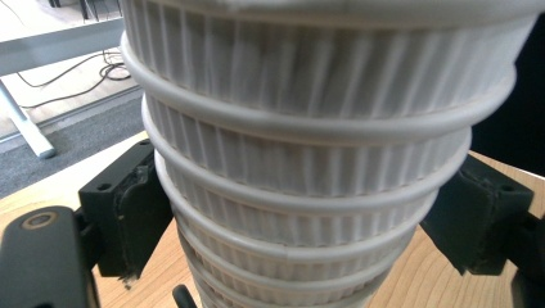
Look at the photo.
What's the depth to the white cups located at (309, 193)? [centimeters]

4.7

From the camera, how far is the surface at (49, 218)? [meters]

0.065

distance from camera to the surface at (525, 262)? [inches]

2.6

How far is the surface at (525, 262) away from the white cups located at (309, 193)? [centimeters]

6.1

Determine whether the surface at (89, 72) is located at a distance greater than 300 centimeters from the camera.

No

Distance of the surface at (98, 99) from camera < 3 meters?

Yes

